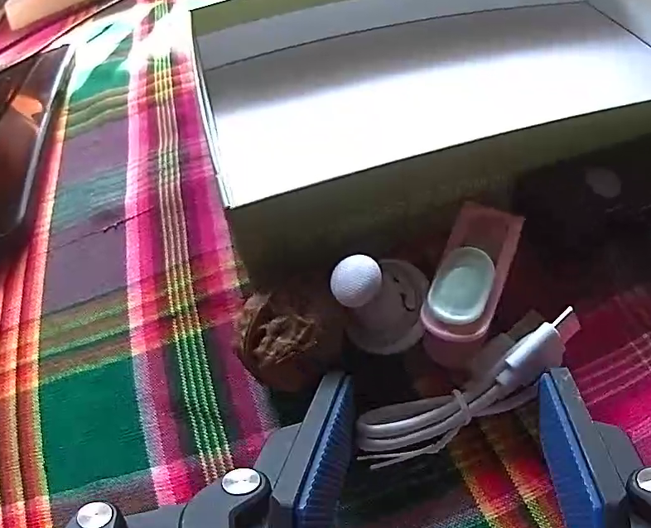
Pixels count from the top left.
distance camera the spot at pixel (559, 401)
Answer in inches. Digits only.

3.7

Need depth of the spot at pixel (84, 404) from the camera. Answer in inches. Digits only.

5.4

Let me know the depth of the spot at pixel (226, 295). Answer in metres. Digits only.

0.154

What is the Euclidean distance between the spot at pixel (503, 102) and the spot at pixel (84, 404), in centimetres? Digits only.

19.4

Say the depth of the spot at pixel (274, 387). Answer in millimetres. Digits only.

126

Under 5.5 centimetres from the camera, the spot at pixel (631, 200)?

Nope

